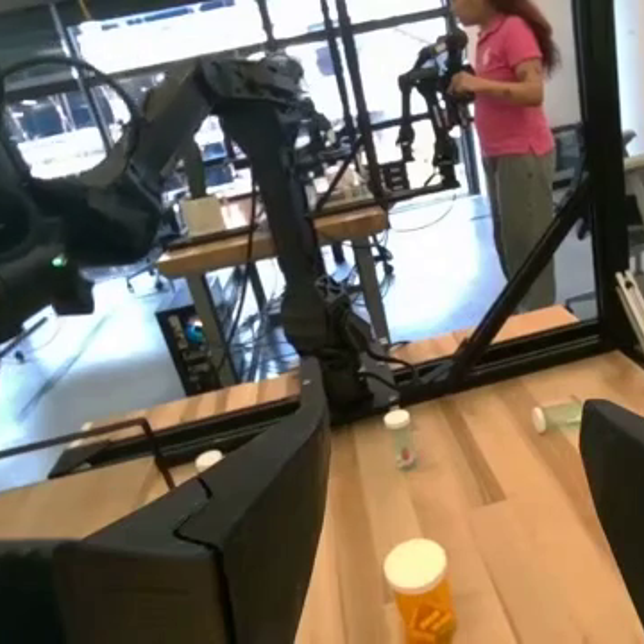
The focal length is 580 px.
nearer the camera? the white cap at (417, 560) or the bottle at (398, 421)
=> The white cap
